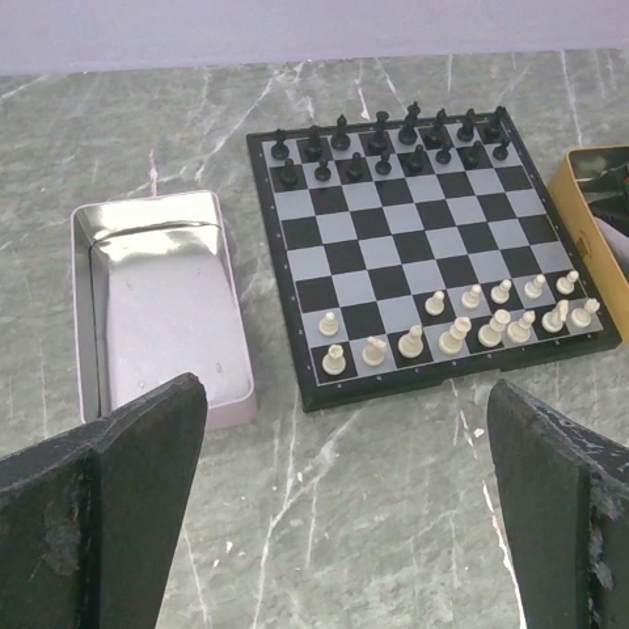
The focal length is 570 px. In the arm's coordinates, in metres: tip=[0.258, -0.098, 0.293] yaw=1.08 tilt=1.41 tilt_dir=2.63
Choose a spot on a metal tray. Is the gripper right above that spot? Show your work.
Metal tray: pixel (155, 295)
Where the gripper would land: (304, 545)
Offset right in the picture: about -0.138 m
Offset up in the picture: about 0.192 m
Picture right, in the arm's axes = (cos(yaw), sin(yaw)) = (cos(1.08), sin(1.08)) = (0.471, 0.882)
Picture up, in the arm's axes = (-sin(yaw), cos(yaw)) = (-0.882, 0.471)
Move = offset right * picture right + offset up * picture up = -0.138 * (0.471, 0.882) + 0.192 * (-0.882, 0.471) = (-0.234, -0.031) m
Goal = tip + move = (0.258, -0.098) + (-0.234, -0.031) = (0.024, -0.129) m
Distance to move = sqrt((-0.234)^2 + (-0.031)^2) = 0.236 m
Lined up (within 0.02 m)? 0.236 >= 0.02, so no
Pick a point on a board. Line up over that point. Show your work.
Board: pixel (395, 236)
Where the gripper would land: (304, 545)
Offset right in the picture: about 0.064 m
Offset up in the picture: about 0.261 m
Picture right, in the arm's axes = (cos(yaw), sin(yaw)) = (cos(1.08), sin(1.08)) = (0.471, 0.882)
Picture up, in the arm's axes = (-sin(yaw), cos(yaw)) = (-0.882, 0.471)
Move = offset right * picture right + offset up * picture up = 0.064 * (0.471, 0.882) + 0.261 * (-0.882, 0.471) = (-0.200, 0.179) m
Goal = tip + move = (0.258, -0.098) + (-0.200, 0.179) = (0.058, 0.081) m
Distance to move = sqrt((-0.200)^2 + 0.179^2) = 0.268 m
Already lined up (within 0.02 m)? 0.268 >= 0.02, so no
